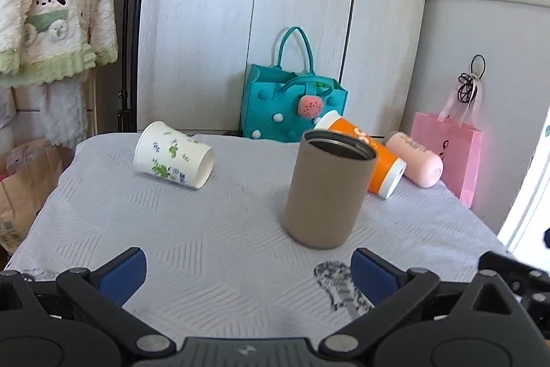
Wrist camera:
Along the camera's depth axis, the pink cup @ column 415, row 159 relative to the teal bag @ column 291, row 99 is closer.
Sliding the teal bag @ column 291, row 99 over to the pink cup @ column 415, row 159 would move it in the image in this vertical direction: down.
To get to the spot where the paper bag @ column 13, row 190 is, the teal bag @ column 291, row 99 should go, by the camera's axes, 32.4in left, 10.1in down and 4.0in back.
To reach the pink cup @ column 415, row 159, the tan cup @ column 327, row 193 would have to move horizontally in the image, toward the right.
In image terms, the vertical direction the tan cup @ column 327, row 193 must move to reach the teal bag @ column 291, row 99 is up.
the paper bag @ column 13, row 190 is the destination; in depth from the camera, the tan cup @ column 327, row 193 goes farther
